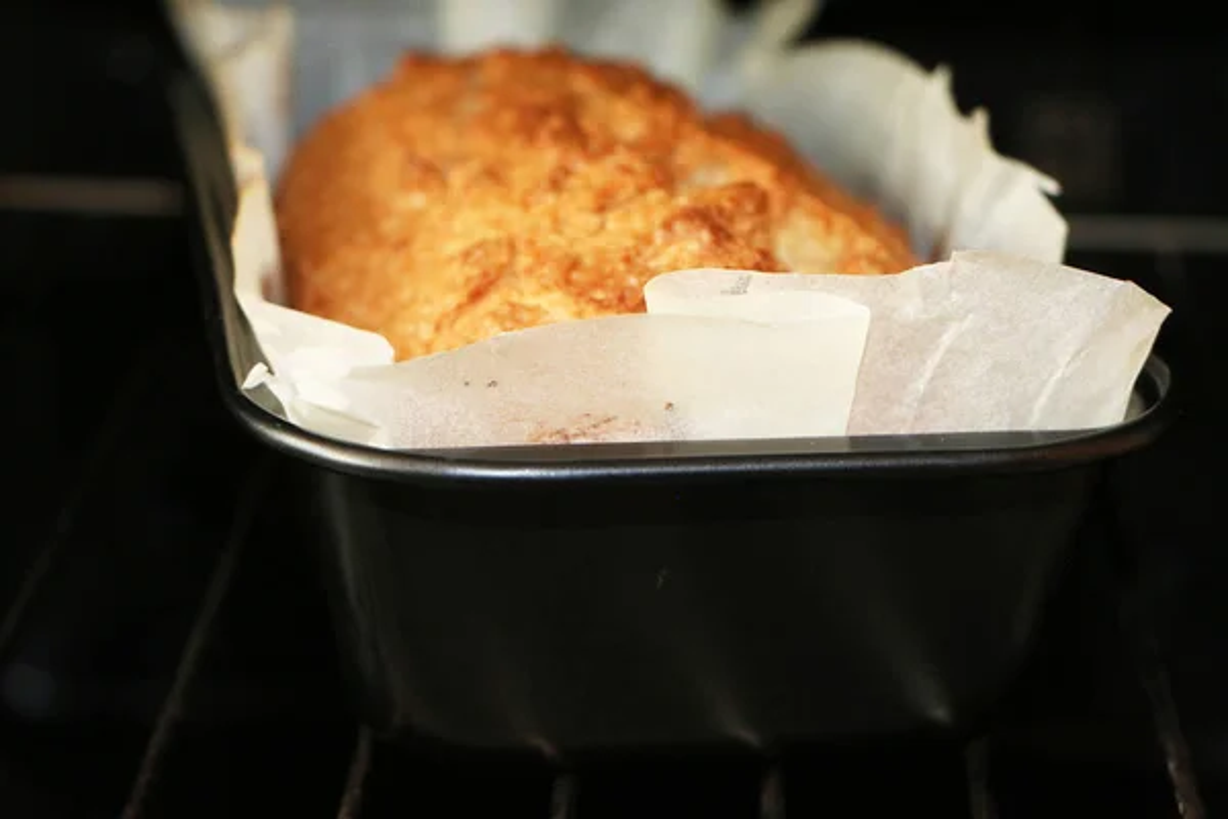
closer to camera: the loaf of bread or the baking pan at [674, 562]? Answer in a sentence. Pretty sure it's the baking pan.
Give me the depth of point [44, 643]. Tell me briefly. About 16.7 inches from the camera.
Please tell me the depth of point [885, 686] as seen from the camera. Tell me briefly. Depth: 13.6 inches.
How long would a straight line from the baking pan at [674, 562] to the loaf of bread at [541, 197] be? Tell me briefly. About 3.0 inches, straight-line.
